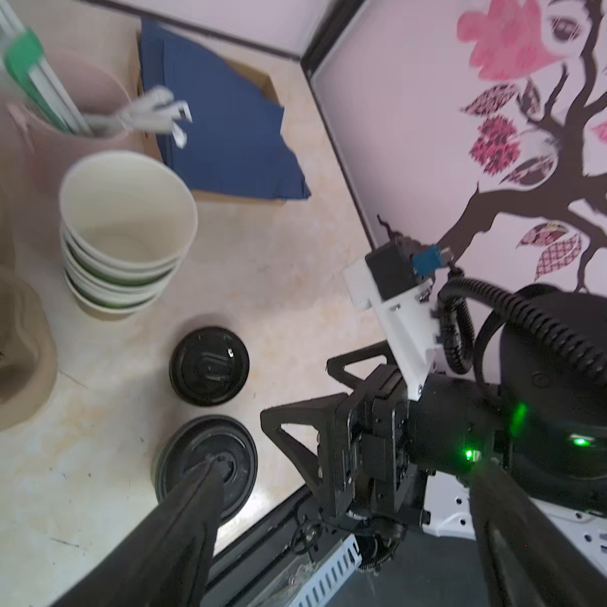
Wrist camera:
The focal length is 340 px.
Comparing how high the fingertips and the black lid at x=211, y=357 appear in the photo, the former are lower.
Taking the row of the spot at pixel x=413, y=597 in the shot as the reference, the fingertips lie above it.
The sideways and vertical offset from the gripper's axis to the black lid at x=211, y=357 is 16 centimeters left and 18 centimeters down.
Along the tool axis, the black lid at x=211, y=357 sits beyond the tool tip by 29 centimeters.
